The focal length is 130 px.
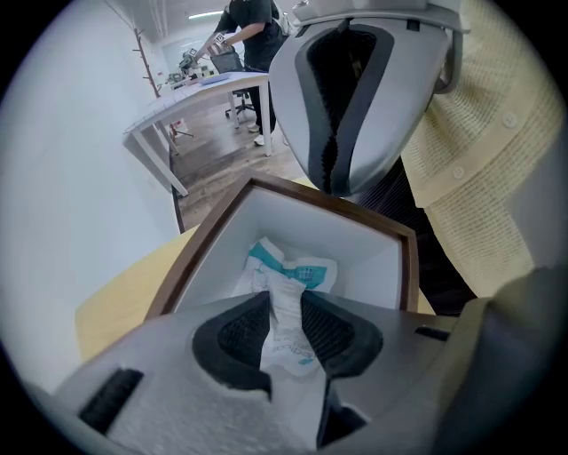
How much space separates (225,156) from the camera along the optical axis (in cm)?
123.7

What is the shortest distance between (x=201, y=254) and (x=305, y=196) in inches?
2.64

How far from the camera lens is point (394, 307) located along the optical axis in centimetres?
6.0

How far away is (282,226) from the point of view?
0.351 ft

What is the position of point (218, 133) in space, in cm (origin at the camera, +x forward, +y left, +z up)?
(147.1, 85.6, 124.8)

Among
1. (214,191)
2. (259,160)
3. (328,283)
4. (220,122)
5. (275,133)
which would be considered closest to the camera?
(328,283)

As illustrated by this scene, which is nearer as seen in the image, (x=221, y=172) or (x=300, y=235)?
(x=300, y=235)

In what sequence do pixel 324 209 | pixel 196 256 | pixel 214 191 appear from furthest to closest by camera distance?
pixel 214 191 > pixel 324 209 > pixel 196 256

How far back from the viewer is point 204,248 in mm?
61

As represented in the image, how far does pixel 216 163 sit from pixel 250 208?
141.3 cm

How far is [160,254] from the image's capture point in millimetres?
138

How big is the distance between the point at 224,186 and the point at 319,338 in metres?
1.186

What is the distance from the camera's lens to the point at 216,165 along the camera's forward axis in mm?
1172

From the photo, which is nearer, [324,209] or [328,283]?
[324,209]

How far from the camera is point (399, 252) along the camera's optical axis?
72mm

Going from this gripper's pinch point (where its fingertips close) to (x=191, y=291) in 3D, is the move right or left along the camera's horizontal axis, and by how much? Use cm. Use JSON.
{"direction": "left", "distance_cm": 5.4}

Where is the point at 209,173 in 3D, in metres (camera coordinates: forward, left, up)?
(1.120, 0.698, 0.505)

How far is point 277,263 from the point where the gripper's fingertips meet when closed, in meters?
0.026

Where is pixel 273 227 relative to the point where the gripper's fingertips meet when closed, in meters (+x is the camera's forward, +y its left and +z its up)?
(0.005, 0.016, 0.054)

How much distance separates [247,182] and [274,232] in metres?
0.057

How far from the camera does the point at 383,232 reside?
0.250 feet

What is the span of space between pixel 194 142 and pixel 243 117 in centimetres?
85.0

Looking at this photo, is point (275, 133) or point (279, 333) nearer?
point (279, 333)

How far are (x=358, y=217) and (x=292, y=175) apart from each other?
1143 millimetres

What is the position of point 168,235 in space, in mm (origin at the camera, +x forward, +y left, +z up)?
(634, 664, -46)

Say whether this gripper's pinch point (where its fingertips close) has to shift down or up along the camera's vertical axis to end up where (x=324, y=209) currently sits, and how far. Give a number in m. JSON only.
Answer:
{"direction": "up", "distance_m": 0.065}

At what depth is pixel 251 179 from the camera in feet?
0.275
